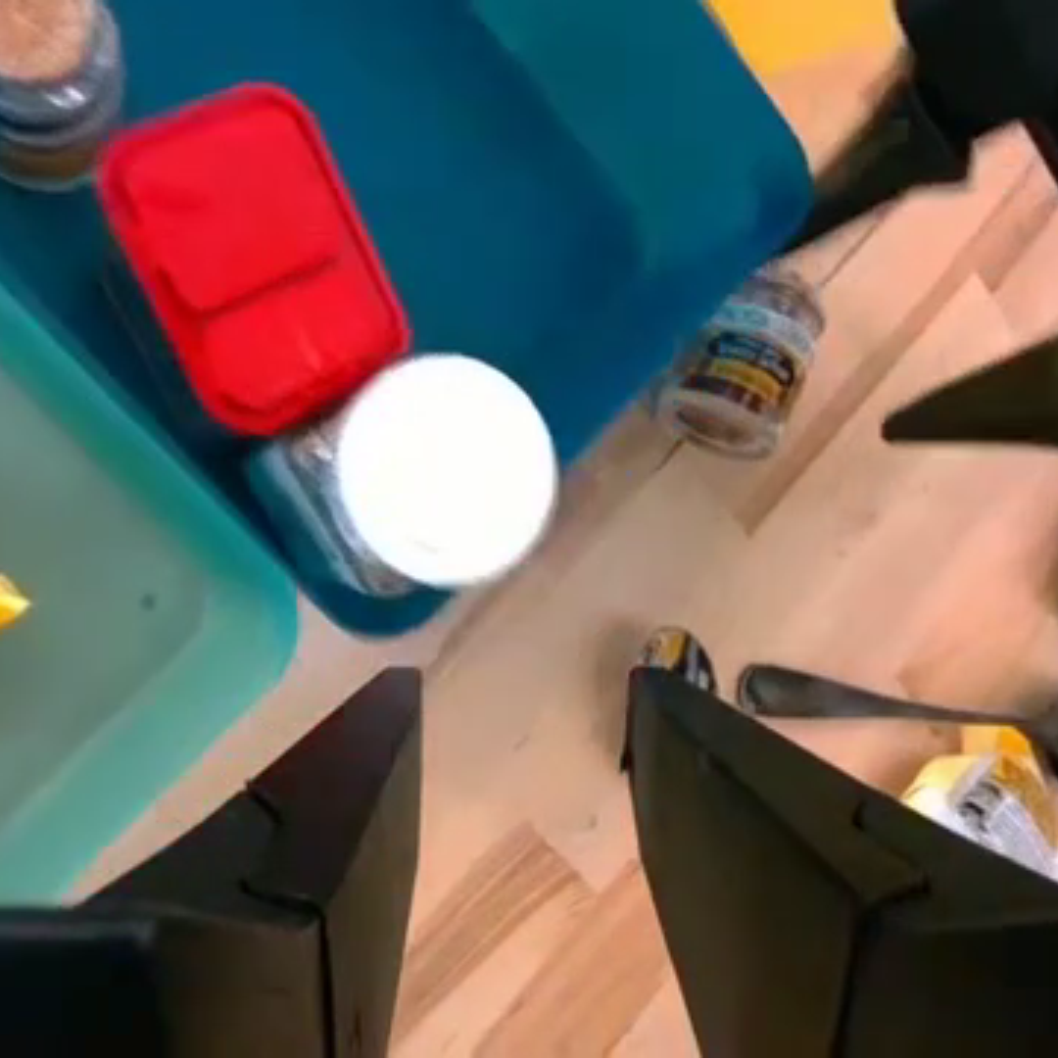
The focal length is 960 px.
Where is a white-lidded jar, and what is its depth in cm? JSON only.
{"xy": [409, 489], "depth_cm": 18.1}
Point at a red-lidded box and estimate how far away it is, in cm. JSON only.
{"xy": [233, 216], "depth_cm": 19.1}
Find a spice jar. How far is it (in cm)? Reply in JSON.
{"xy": [30, 54], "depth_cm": 19.3}
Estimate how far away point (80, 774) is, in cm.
26.2
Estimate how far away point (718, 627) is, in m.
0.338
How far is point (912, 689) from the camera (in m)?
0.371
